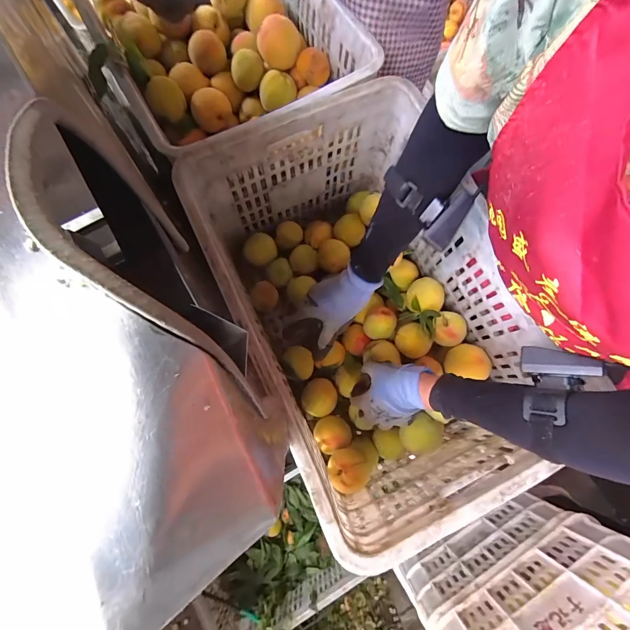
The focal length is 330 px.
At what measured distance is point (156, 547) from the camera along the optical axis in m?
0.074

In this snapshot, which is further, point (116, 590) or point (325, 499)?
point (325, 499)

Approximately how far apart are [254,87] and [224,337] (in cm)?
56.5

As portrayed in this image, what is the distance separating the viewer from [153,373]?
0.090 metres

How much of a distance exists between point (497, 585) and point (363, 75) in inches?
33.10

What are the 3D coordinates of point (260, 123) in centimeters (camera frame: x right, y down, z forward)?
(-7.3, -25.4, 43.9)

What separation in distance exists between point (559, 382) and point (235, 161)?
0.471 metres

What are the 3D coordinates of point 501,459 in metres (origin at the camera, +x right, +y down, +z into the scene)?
(0.231, 0.179, 0.410)

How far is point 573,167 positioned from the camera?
0.647ft

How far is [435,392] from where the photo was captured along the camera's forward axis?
40.7 cm

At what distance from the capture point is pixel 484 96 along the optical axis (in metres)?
0.263

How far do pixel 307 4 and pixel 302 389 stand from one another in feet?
2.202

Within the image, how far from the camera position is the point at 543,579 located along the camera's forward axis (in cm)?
52.1

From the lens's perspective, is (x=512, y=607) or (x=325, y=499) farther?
(x=512, y=607)

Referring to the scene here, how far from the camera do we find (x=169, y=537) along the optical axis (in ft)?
0.248

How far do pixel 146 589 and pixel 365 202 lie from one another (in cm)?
62.5

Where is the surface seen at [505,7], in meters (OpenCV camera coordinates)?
(0.118, -0.191, 0.206)

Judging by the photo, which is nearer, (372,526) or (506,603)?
(372,526)

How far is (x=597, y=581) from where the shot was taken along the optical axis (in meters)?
0.468

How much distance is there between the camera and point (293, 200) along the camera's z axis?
624mm

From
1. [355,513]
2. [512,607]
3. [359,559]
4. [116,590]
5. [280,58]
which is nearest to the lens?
[116,590]

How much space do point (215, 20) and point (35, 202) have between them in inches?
28.06

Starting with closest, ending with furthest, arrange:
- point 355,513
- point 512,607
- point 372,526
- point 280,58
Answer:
point 372,526
point 355,513
point 512,607
point 280,58
